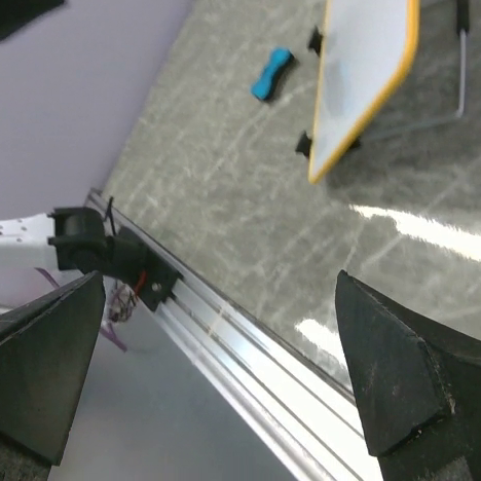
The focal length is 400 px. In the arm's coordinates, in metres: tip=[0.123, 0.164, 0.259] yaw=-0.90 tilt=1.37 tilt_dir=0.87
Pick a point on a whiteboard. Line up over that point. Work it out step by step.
Whiteboard: pixel (371, 23)
Going straight down, the gripper lands at: (451, 349)
Error right in the picture ≈ 0.024 m (measured parallel to the ground, though from here the point appears left of the landing spot)
Error up in the picture ≈ 0.241 m
Picture right, in the arm's axes = (cos(yaw), sin(yaw)) = (cos(-0.90), sin(-0.90)) = (0.622, -0.783)
Picture up, in the arm's axes = (-sin(yaw), cos(yaw)) = (0.783, 0.622)
Move = error right · picture right + error up · picture up = 0.024 · (0.622, -0.783) + 0.241 · (0.783, 0.622) = (0.204, 0.131) m
Target = tip + move = (0.123, 0.164) + (0.204, 0.131) = (0.327, 0.295) m
Distance to move = √(0.204² + 0.131²) = 0.242 m
Lined up already (within 0.02 m)? 0.242 ≥ 0.02, so no
